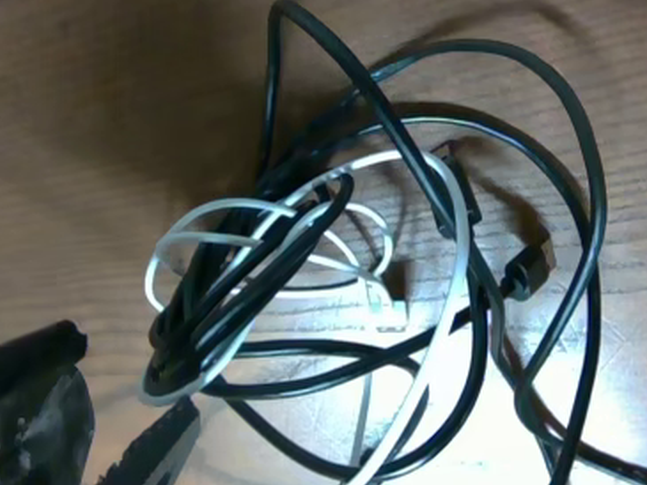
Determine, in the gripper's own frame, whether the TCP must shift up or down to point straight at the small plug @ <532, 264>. Down.
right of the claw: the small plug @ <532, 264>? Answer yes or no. Yes.
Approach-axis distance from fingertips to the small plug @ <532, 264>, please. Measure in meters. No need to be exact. Approximately 0.12 meters.
